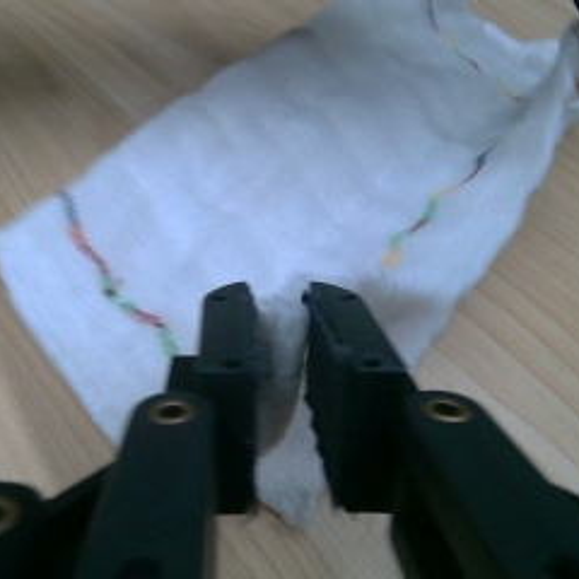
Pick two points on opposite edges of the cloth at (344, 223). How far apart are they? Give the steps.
Physical span ≈ 13.9 cm
Endpoints: (175, 102), (455, 302)
Span in the image = √((455 − 175)² + (302 − 102)²) = 344 px
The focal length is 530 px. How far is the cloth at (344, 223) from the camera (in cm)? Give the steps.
Distance from the camera = focal length × physical span / span in the image = 530 × 13.9 / 344 = 21.4 cm
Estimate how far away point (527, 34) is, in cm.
28.9
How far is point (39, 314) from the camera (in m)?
0.171
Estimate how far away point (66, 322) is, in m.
0.171
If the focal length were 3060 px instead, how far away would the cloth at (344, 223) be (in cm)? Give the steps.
Distance from the camera = focal length × physical span / span in the image = 3060 × 13.9 / 344 = 123.6 cm
